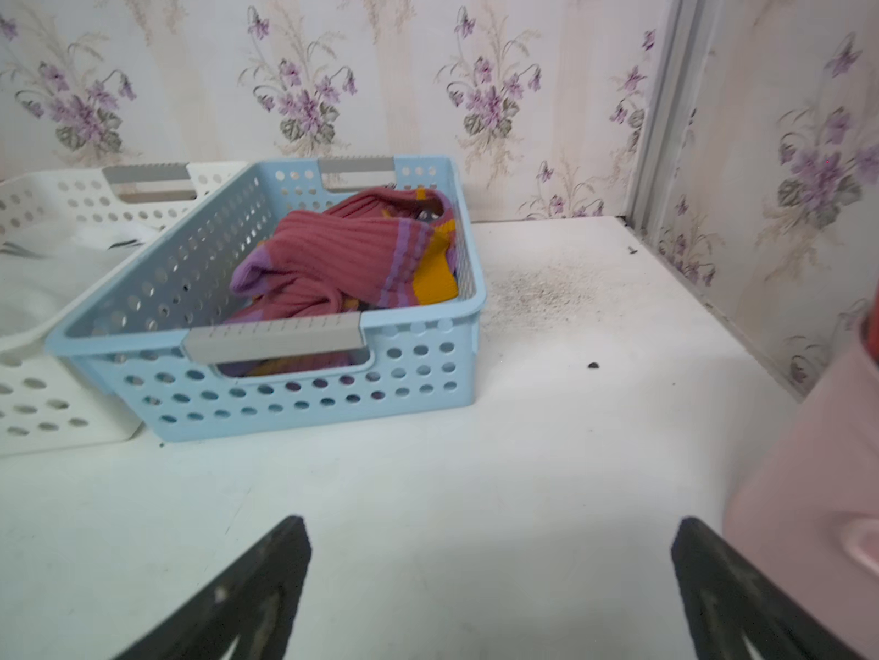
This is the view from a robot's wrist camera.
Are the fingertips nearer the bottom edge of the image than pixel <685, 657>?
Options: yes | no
no

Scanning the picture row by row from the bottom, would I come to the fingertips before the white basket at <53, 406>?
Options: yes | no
yes

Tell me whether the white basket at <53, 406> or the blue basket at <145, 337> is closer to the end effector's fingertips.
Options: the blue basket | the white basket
the blue basket

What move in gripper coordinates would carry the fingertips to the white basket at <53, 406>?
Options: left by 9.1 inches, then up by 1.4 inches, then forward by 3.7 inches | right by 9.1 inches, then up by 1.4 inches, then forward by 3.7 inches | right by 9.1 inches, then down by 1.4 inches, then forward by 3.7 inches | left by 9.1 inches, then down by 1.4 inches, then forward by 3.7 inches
left by 9.1 inches, then down by 1.4 inches, then forward by 3.7 inches

